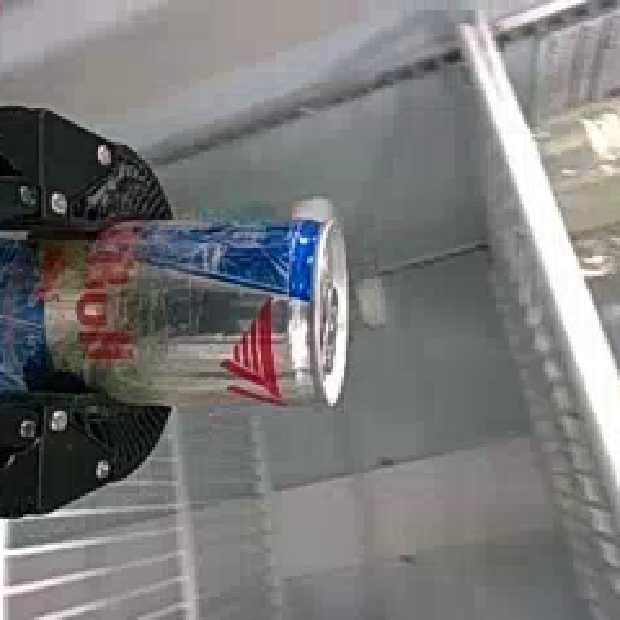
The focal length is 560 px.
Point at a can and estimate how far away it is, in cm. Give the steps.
Pixel: (174, 313)
Edge pixels: (116, 226), (116, 399)
Apparent span = 399 − 226 = 173 px
Actual span ≈ 4.7 cm
Depth = focal length × actual span ÷ apparent span = 560 × 4.7 ÷ 173 = 15.2 cm
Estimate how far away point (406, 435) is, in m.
0.561
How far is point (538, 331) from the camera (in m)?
0.367
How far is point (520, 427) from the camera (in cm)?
53.4
